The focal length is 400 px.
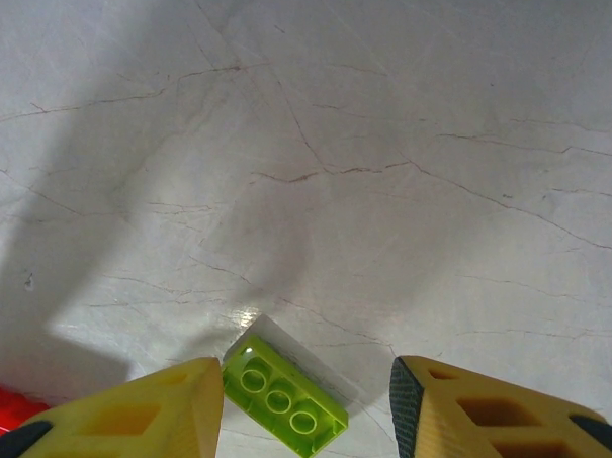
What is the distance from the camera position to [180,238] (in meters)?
0.190

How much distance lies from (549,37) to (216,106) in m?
0.133

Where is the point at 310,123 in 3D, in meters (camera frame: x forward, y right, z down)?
(0.169, 0.002, -0.045)

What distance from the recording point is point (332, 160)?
0.171m

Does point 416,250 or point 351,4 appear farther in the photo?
point 416,250

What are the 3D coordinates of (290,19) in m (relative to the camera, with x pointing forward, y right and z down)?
(0.159, -0.006, -0.084)

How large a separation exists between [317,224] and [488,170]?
0.075 m

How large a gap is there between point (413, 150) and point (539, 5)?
0.068 metres

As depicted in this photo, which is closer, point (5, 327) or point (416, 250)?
point (416, 250)

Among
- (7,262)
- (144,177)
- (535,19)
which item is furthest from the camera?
(7,262)

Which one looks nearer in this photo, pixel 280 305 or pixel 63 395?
pixel 280 305

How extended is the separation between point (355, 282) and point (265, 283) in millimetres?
43

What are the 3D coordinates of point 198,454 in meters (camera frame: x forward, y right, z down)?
(0.073, -0.020, 0.042)

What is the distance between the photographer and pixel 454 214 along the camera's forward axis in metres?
0.170

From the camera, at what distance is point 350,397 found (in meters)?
0.200

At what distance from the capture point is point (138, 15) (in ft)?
0.546

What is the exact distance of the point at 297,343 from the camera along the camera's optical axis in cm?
19.6

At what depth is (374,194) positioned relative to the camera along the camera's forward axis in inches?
6.80

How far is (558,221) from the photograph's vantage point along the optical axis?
0.165 meters

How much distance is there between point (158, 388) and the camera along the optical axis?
2.89 inches

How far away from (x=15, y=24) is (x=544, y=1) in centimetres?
22.0

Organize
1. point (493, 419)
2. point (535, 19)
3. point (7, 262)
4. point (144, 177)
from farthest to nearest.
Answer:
point (7, 262)
point (144, 177)
point (535, 19)
point (493, 419)

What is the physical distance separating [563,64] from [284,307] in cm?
15.3
